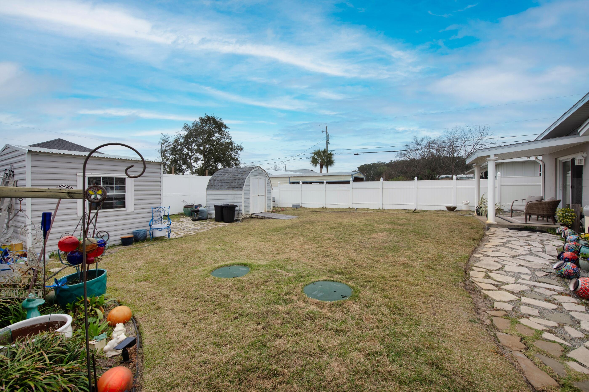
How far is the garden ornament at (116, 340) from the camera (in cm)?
193.0
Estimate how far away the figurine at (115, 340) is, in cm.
193.0
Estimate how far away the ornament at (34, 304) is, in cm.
221.2
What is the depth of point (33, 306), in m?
2.14
